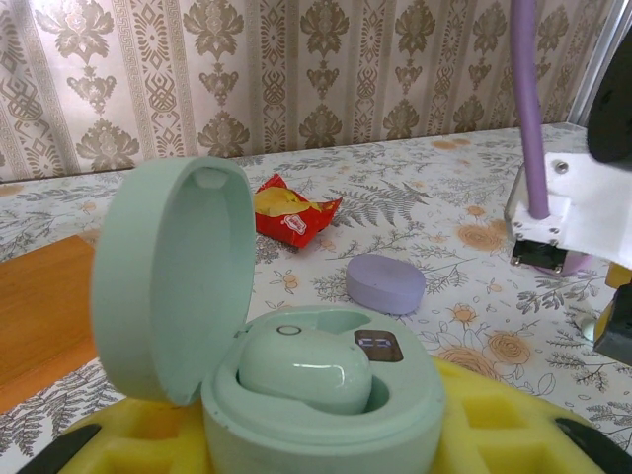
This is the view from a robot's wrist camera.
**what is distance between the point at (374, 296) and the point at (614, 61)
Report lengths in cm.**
Just about 19.2 cm.

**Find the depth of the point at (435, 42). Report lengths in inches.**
I'd say 22.5 in.

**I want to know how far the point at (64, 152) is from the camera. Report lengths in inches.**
It's about 17.8 in away.

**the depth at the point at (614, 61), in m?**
The point at (614, 61) sits about 0.124 m away.

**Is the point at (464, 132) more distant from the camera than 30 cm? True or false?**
true

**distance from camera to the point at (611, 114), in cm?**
It's 11.4 cm away.

